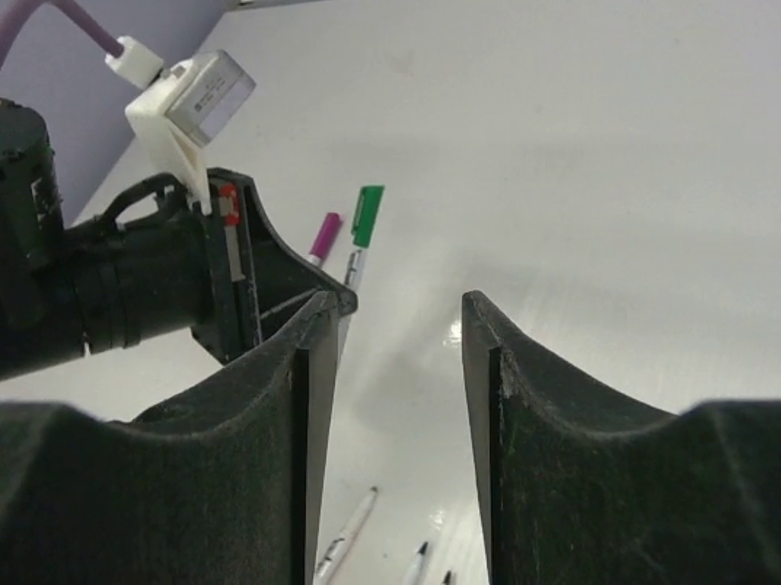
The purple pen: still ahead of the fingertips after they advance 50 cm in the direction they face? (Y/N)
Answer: N
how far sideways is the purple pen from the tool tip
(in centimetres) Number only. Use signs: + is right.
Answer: -6.0
